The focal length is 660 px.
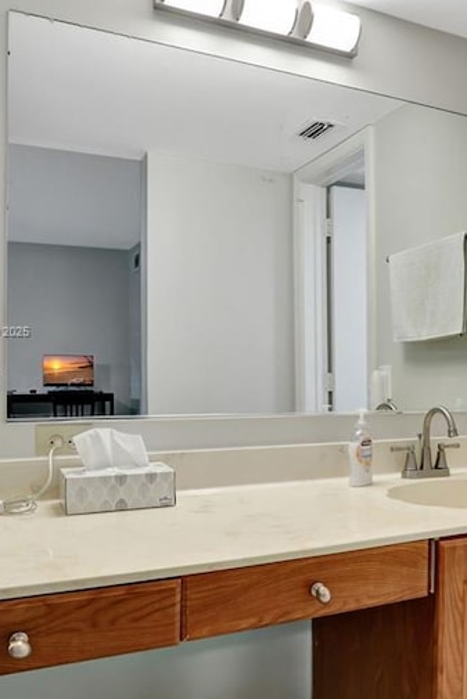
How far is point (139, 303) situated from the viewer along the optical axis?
1.74 m

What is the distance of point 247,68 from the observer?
184cm

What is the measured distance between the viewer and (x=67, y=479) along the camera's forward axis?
1.50 metres

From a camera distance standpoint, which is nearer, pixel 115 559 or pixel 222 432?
pixel 115 559

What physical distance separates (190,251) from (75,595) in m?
0.98

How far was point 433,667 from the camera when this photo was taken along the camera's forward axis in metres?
1.36

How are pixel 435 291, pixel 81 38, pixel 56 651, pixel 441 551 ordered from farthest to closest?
pixel 435 291 → pixel 81 38 → pixel 441 551 → pixel 56 651

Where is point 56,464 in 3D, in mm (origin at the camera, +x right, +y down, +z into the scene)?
(-414, 270, 1621)

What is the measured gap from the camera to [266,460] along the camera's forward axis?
1.82 m

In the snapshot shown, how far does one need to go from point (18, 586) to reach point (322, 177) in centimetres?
140

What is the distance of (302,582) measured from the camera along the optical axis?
122cm

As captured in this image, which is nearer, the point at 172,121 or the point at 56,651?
the point at 56,651

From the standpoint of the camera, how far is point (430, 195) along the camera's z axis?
82.0 inches

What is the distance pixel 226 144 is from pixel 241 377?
0.65m

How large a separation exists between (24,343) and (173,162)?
0.62 m

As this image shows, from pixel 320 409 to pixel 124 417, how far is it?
0.57 meters

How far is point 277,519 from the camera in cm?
143

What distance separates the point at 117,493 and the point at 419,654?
0.74 meters

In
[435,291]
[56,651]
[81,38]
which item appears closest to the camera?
[56,651]

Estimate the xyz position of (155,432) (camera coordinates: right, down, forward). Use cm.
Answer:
(-20, 21, 175)

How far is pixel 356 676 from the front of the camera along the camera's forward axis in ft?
5.36

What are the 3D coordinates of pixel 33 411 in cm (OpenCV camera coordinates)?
(-47, 15, 163)

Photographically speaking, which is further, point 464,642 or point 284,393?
point 284,393
